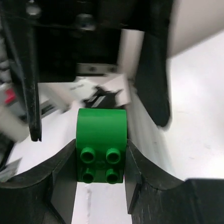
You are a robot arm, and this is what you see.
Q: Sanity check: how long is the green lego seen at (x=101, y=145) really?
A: Approximately 5 cm
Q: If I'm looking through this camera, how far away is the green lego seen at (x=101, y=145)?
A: Approximately 13 cm
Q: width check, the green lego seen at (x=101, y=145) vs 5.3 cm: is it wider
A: Nope
